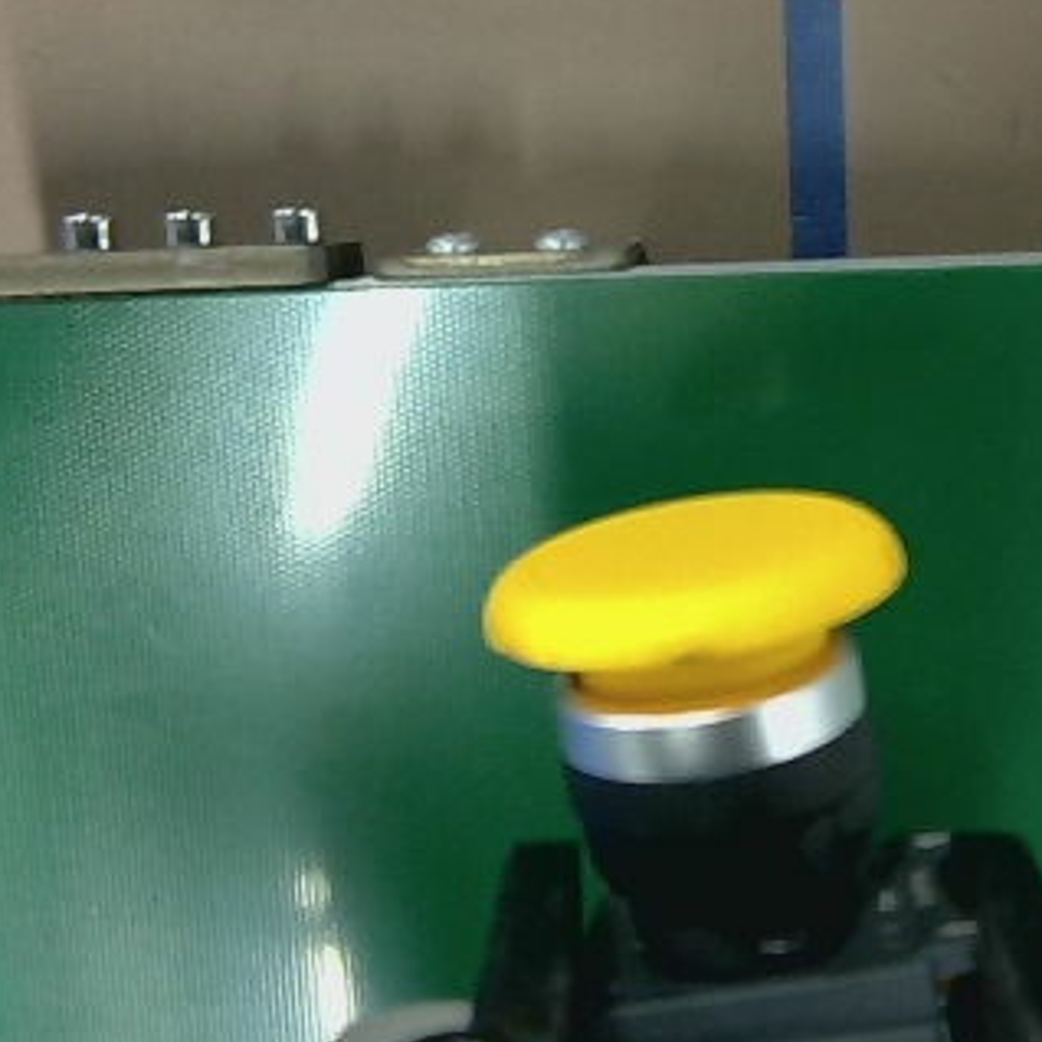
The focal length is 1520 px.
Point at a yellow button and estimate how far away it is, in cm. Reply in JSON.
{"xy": [696, 604], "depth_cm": 14.1}
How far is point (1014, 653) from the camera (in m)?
0.209
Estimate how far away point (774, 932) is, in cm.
13.5
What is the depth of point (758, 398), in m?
0.205
